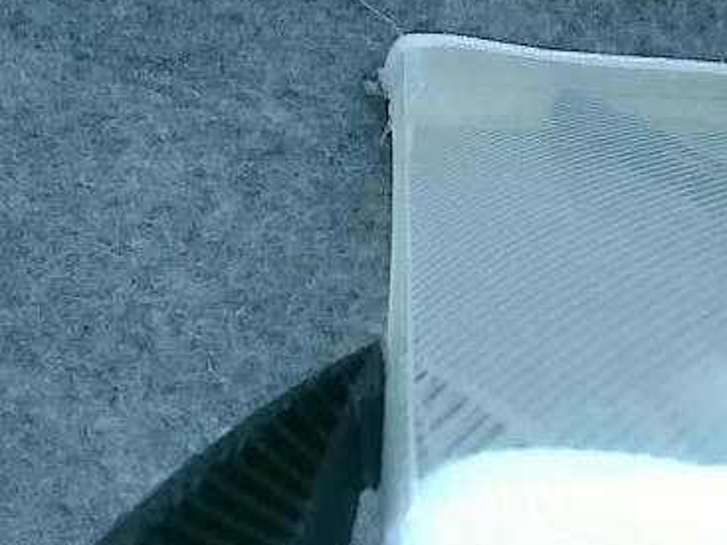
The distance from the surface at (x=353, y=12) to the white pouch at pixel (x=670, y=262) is 0.122 m.
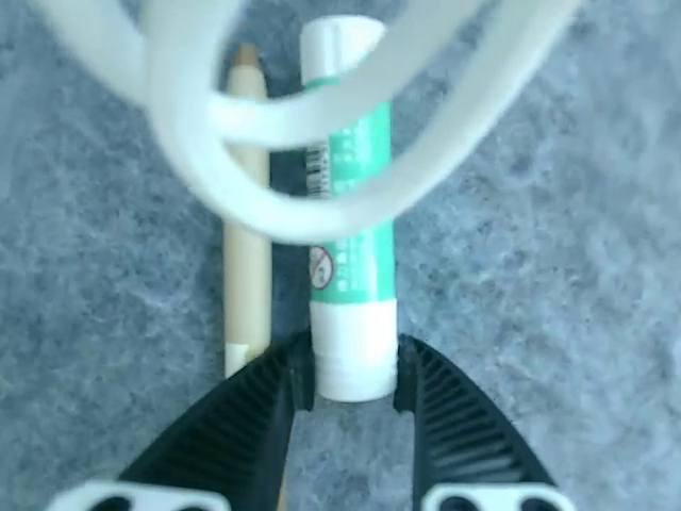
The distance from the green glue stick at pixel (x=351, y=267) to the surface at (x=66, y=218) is 0.071 m.
